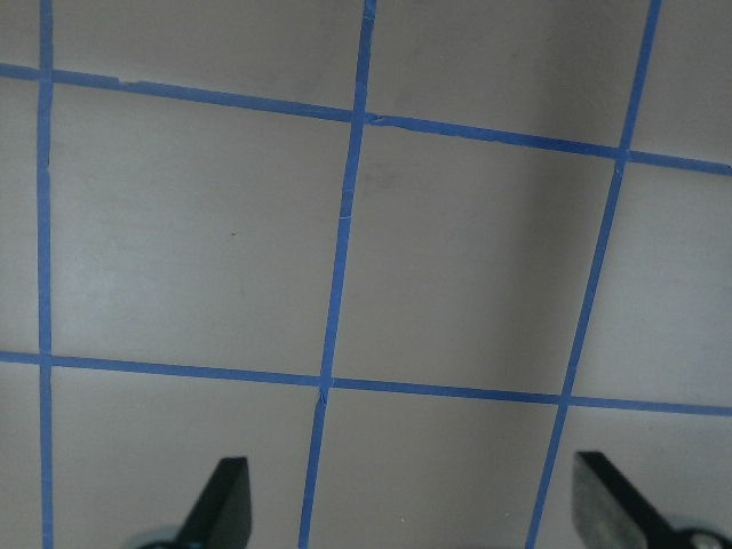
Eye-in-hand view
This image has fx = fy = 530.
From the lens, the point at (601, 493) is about thirteen centimetres away.
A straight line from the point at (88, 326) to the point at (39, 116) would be eighteen centimetres long.
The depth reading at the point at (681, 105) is forty-seven centimetres.
